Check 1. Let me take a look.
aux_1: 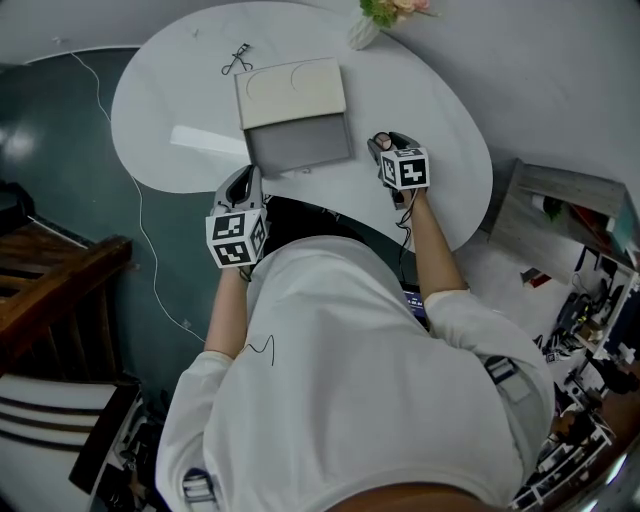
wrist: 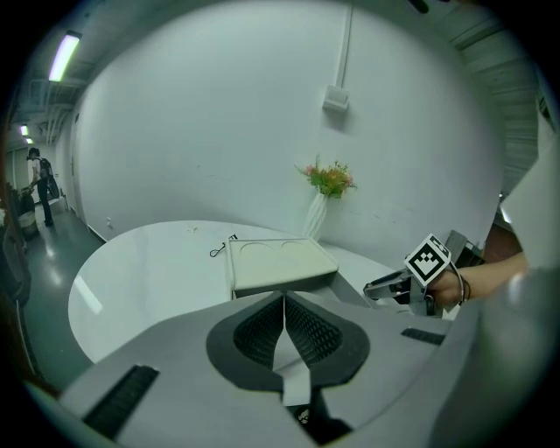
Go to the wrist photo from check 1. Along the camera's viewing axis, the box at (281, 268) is 264 mm out.
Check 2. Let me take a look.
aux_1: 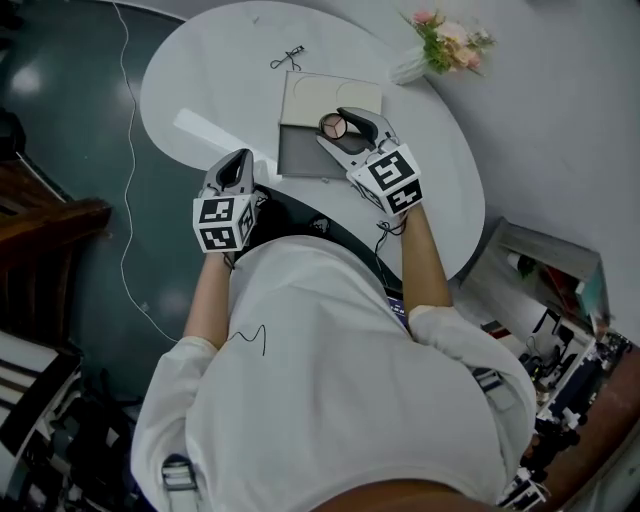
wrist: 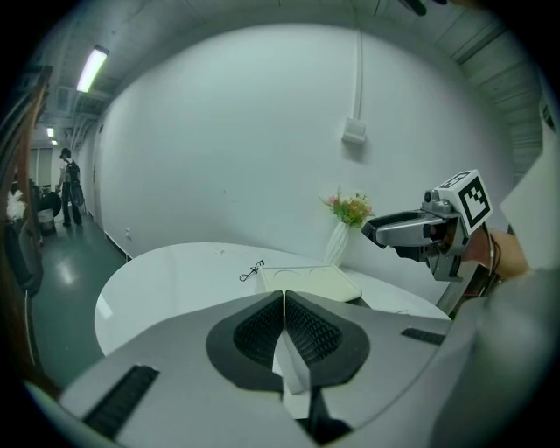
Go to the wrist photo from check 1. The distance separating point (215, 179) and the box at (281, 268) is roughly 480 mm.
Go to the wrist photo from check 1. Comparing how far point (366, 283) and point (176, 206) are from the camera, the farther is point (176, 206).
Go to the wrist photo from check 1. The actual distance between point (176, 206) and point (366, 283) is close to 908 mm.
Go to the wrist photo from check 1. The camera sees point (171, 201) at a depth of 573 mm.
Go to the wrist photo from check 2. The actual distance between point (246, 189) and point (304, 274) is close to 433 mm.
